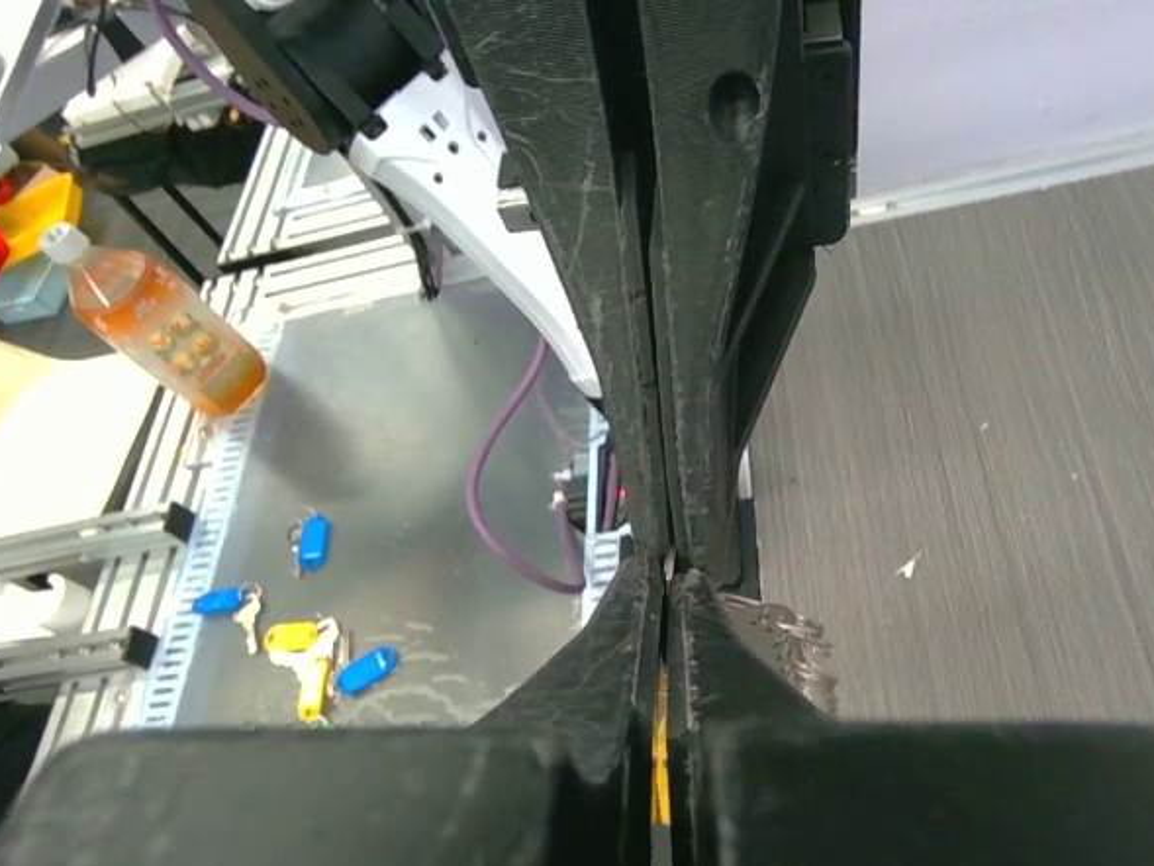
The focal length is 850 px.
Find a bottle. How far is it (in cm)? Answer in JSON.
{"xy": [159, 324], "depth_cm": 70.3}
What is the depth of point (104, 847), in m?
0.032
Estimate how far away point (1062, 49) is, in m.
0.680
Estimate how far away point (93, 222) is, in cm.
246.2
